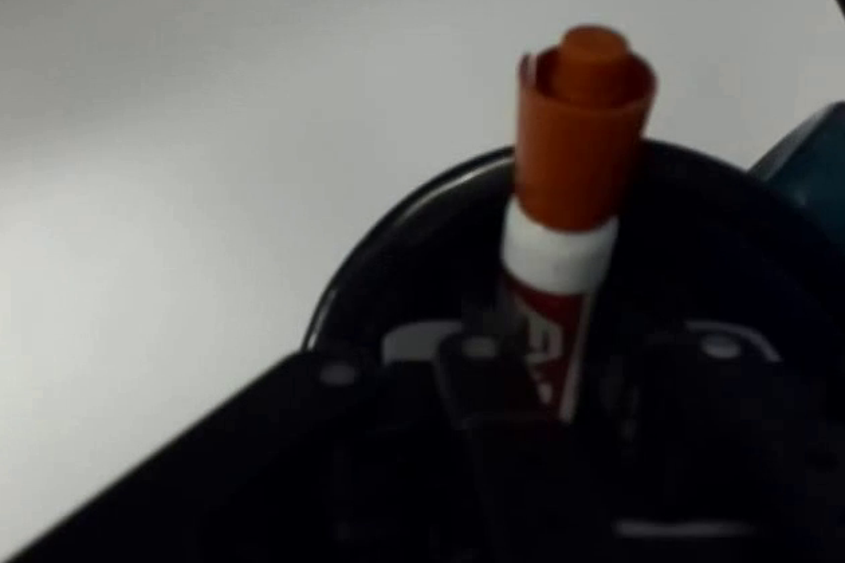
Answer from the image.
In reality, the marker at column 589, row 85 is 0.017 m wide.
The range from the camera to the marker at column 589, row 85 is 0.133 m.
